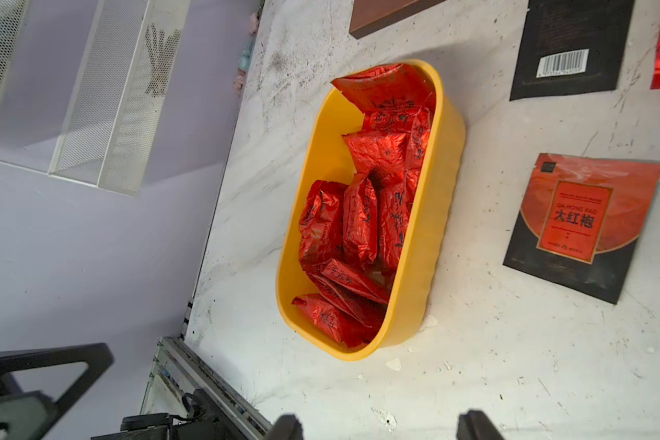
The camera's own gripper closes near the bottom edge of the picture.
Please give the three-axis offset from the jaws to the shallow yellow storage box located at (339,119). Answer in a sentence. Travel 4.4 centimetres to the left, 1.8 centimetres up and 33.3 centimetres forward.
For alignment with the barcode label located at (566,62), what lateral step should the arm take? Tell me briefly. Something like 14.5 centimetres to the right.
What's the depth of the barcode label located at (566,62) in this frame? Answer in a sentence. I'd estimate 27.4 centimetres.
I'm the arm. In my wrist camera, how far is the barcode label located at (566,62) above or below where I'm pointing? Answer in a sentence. Shift 7.5 centimetres up to line up.
